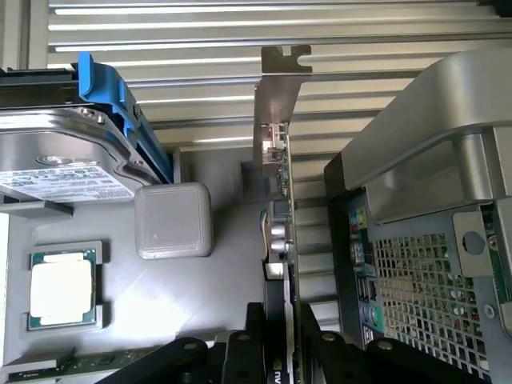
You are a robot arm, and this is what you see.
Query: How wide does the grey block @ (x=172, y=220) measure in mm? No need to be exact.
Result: 30
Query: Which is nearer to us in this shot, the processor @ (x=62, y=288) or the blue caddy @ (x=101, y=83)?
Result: blue caddy
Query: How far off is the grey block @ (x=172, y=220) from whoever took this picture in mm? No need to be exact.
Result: 122
